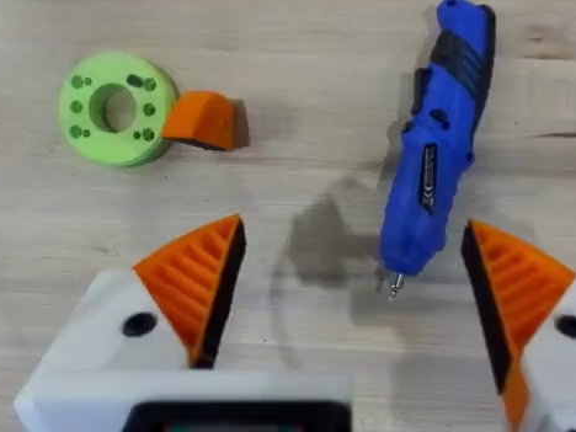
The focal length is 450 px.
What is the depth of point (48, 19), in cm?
36.6
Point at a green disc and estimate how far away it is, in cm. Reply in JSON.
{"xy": [111, 73], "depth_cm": 34.4}
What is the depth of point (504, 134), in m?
0.354
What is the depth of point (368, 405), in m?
0.365
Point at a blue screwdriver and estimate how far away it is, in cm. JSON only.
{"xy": [453, 81], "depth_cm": 31.8}
